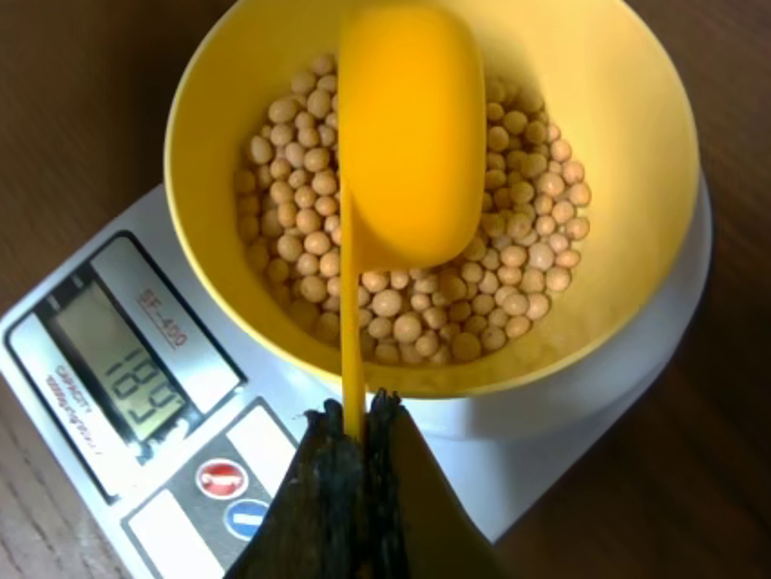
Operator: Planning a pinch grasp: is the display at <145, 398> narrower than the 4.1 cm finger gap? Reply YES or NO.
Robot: YES
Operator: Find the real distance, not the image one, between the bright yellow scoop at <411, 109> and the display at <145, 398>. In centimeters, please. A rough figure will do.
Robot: 12 cm
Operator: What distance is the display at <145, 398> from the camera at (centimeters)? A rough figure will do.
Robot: 18 cm
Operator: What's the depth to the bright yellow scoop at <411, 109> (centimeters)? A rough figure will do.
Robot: 12 cm
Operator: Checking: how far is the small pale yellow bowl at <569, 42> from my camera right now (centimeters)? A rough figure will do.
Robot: 15 cm
